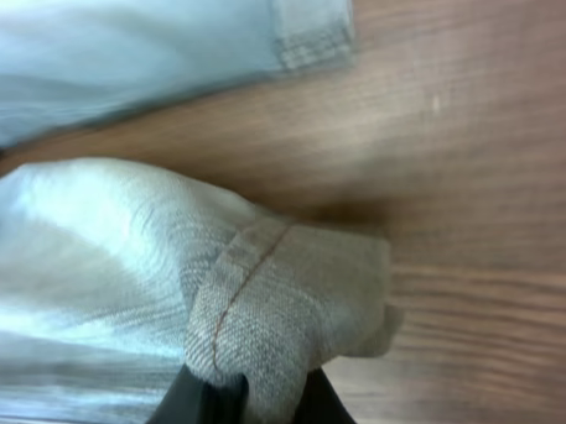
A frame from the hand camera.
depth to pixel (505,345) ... 19.4 cm
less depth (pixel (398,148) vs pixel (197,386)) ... pixel (197,386)
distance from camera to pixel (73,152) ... 23.7 cm
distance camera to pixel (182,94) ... 21.3 cm
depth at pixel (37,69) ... 21.6 cm
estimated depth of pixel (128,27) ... 20.1 cm
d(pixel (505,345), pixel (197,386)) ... 17.6 cm
